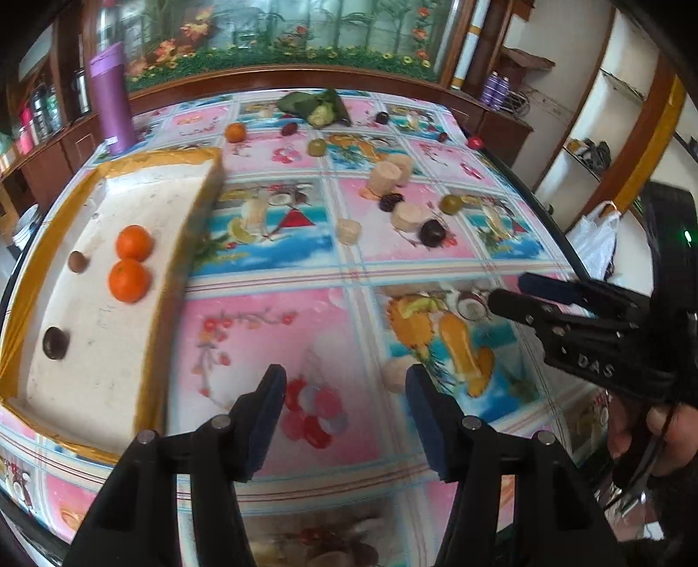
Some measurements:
In the picture, would the yellow-rimmed tray at 129,192 be moved right or left to get to the dark fruit at 432,233?

right

Is the dark fruit at 432,233 thinner than 1 centimetre across? True or false?

false

